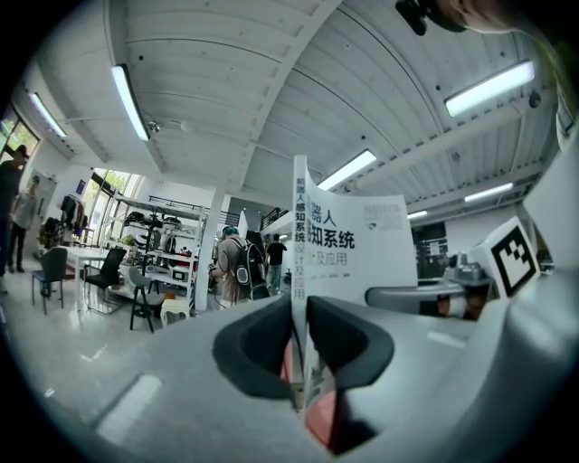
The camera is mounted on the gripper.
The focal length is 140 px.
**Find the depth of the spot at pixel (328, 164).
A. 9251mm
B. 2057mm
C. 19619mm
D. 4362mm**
B.

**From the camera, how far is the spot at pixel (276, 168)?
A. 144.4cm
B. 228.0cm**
B.

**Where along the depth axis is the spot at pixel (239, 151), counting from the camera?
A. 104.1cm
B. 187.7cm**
B.

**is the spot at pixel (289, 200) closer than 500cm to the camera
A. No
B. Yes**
B.

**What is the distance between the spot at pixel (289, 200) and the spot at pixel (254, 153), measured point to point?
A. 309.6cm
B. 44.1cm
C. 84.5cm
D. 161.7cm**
D.

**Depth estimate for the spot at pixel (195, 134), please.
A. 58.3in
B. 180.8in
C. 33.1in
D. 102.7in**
A.

